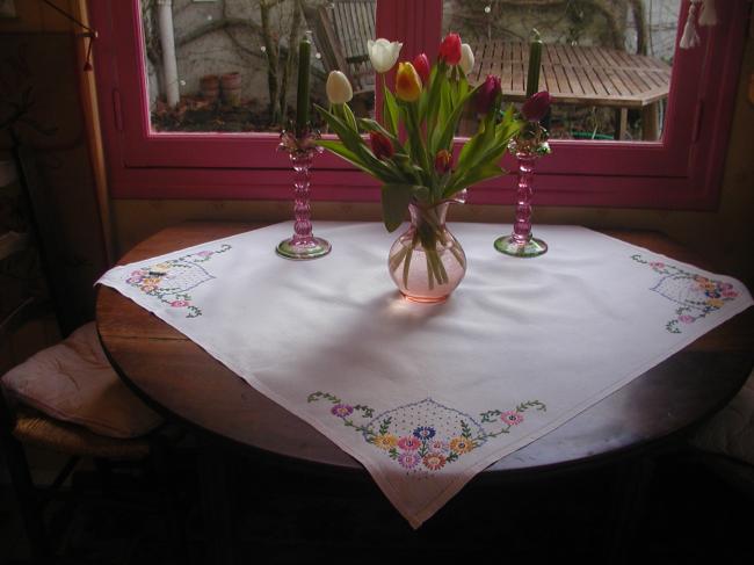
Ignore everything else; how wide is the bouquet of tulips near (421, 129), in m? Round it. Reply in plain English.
To fit around the bouquet of tulips near (421, 129), the fingers should spread 0.3 meters.
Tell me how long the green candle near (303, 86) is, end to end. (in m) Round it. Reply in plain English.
The actual length of the green candle near (303, 86) is close to 0.2 meters.
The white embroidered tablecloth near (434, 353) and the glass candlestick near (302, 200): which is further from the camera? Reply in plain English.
Of the white embroidered tablecloth near (434, 353) and the glass candlestick near (302, 200), the one with the larger depth is the glass candlestick.
